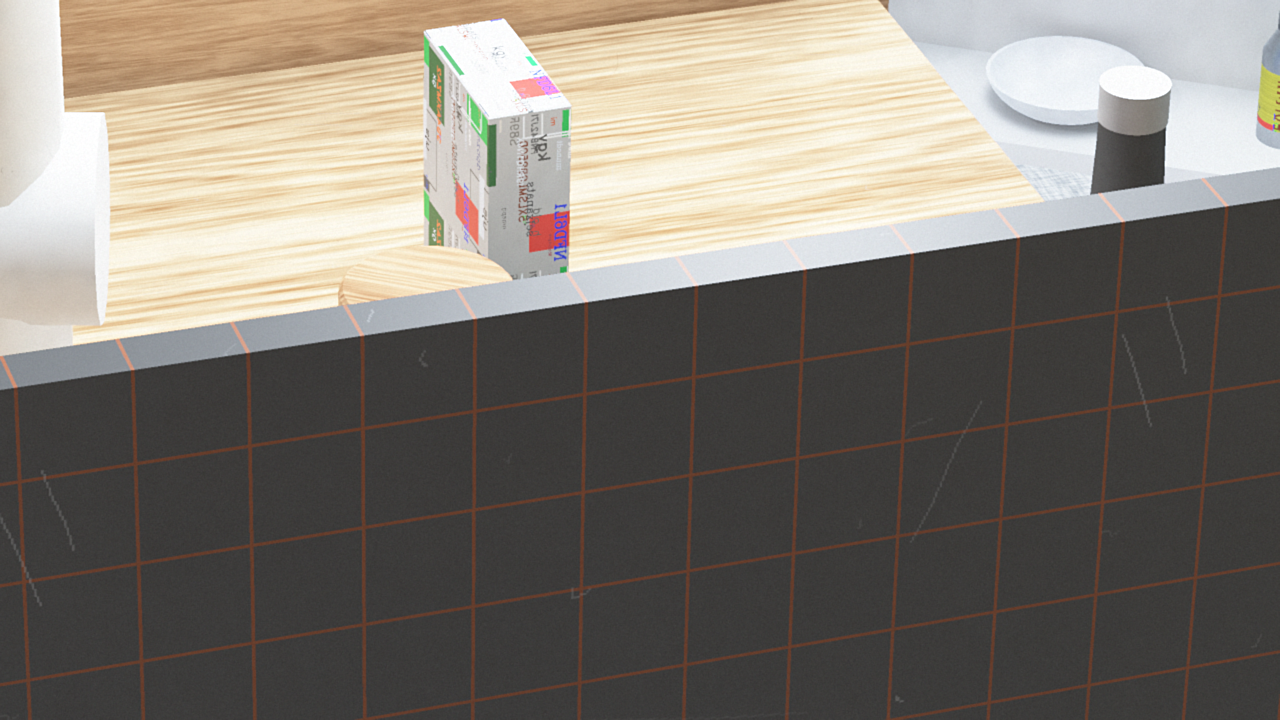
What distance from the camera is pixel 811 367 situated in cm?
176.6

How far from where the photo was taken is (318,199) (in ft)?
9.203

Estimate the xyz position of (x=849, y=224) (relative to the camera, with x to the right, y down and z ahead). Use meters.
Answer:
(0.107, -0.069, 2.794)

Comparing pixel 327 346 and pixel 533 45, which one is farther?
pixel 533 45

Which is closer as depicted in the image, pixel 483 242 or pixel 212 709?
pixel 212 709

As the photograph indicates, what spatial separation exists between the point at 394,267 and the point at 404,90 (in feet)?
1.413

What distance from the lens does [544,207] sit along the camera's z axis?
2.550m

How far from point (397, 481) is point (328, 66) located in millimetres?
1218

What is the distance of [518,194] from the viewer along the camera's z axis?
2.541m

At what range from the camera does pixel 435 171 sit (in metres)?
2.609

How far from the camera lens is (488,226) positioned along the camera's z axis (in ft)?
8.345

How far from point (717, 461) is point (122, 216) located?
1.059 m

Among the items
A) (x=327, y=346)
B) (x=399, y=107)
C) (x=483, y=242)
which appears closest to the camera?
(x=327, y=346)

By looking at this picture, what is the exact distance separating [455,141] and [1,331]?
0.264 meters

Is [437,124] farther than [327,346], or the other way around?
[437,124]

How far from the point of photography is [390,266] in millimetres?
2494

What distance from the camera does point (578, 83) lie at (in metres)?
2.923

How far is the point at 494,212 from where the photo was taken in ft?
8.337

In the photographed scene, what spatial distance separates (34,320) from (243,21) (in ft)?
1.702

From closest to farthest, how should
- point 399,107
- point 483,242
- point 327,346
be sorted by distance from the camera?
point 327,346 < point 483,242 < point 399,107

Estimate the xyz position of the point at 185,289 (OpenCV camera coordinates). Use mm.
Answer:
(-226, -35, 2722)

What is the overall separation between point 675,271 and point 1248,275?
0.199 metres

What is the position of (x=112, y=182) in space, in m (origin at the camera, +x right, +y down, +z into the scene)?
(-0.272, -0.091, 2.816)
